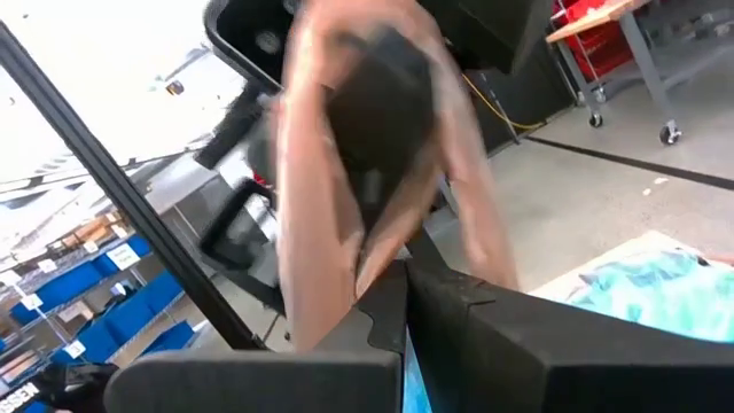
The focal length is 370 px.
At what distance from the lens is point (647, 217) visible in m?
2.060

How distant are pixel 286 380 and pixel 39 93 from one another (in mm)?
743

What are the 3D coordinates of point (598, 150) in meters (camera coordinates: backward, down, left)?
(-3.079, -0.486, -1.913)

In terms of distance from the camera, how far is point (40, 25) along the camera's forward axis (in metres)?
2.776

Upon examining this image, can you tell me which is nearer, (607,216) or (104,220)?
(607,216)

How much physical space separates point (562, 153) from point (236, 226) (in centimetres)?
383.9

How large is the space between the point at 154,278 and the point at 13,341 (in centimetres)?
119.6

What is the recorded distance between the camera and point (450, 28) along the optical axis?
124mm

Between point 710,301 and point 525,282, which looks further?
point 525,282

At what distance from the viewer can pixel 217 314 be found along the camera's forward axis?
2.137 ft

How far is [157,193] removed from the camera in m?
4.514

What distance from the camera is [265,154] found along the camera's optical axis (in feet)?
0.393

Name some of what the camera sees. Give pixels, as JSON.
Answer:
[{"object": "brown scrap", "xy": [368, 149]}]

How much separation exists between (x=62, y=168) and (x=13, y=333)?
67.24 inches

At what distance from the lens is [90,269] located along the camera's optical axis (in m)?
3.418

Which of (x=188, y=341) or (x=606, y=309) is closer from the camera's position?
(x=606, y=309)

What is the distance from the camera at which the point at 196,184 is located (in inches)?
184.54

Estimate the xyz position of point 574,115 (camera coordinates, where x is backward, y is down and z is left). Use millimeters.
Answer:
(-4125, -1047, -2292)
